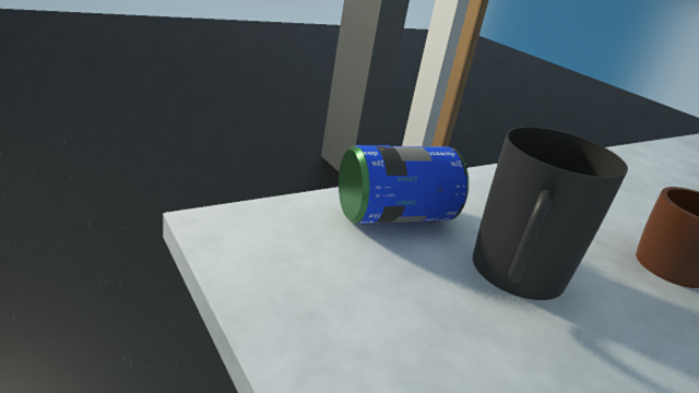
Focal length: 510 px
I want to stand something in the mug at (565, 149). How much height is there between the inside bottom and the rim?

117 mm

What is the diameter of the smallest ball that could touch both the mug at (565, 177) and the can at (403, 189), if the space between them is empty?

23 mm

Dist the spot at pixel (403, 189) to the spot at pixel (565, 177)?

139 mm

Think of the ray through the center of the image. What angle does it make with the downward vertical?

61 degrees

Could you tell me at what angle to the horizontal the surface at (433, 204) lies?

87 degrees

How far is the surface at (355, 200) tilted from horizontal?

90 degrees

